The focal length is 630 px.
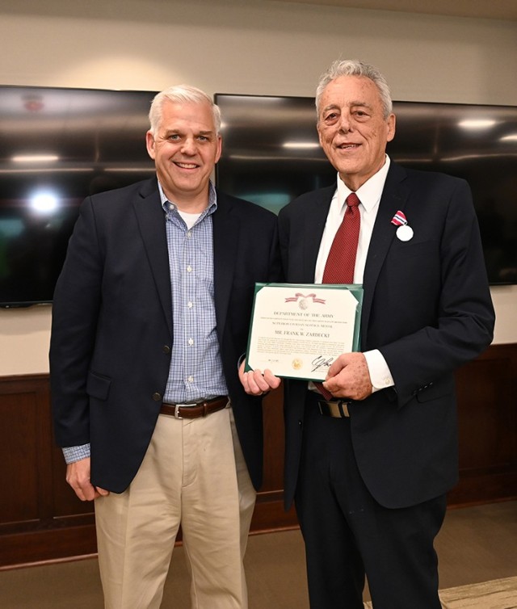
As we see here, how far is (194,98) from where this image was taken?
176 centimetres

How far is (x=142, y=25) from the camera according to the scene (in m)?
2.89

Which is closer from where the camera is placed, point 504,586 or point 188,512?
point 188,512

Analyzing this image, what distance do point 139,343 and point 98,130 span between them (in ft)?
4.69

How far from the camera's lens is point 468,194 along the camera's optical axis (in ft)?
5.58

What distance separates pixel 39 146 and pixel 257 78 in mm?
1075

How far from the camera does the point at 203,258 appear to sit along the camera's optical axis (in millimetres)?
1830

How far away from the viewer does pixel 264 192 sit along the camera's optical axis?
303 cm

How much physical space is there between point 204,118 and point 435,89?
193 cm

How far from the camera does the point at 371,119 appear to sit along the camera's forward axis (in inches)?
68.4

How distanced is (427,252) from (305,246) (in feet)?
1.18

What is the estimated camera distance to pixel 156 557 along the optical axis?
6.04 ft

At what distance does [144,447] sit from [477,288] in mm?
1002

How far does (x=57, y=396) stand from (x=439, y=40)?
8.71 ft

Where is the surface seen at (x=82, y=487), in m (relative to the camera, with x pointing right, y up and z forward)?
(-0.51, -0.53, 1.82)

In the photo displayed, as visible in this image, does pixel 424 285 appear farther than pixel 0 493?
No

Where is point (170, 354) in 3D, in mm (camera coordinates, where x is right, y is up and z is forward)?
(-243, -140, 1741)

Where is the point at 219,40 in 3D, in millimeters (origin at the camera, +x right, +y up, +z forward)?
(-185, 1248, 2977)

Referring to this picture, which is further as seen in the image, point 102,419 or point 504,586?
point 504,586

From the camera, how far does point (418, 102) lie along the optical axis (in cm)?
319

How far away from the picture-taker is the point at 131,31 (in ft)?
9.44
